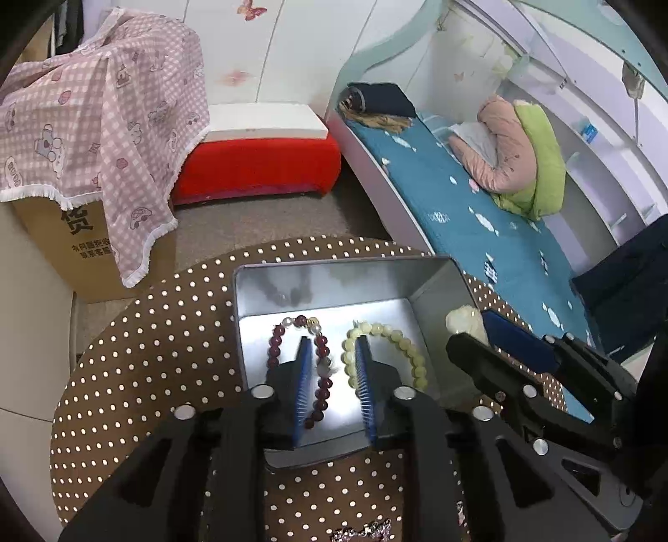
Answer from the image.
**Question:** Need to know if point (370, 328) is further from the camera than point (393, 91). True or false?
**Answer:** false

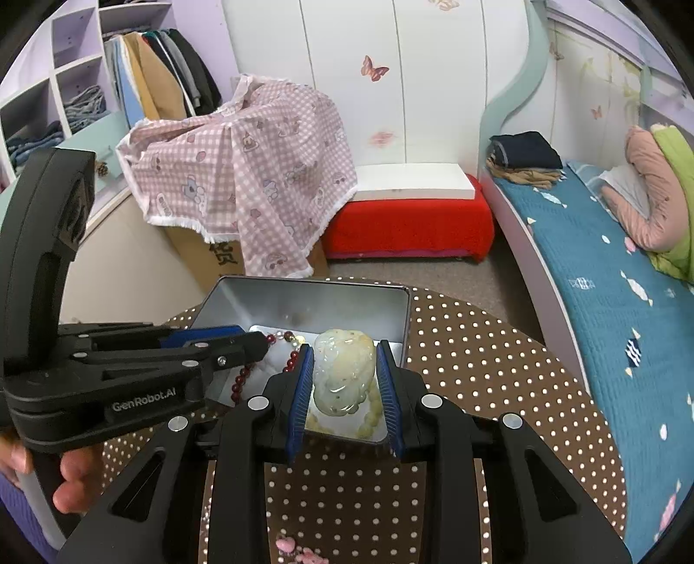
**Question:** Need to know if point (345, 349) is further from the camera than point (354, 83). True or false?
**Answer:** false

